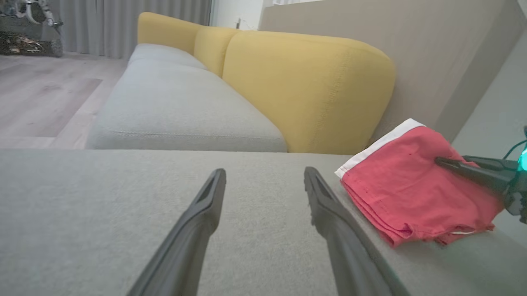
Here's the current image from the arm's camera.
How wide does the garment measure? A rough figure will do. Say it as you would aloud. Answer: fifteen centimetres
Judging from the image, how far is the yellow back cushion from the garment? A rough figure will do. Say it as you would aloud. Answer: forty-seven centimetres
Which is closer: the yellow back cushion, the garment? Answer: the garment
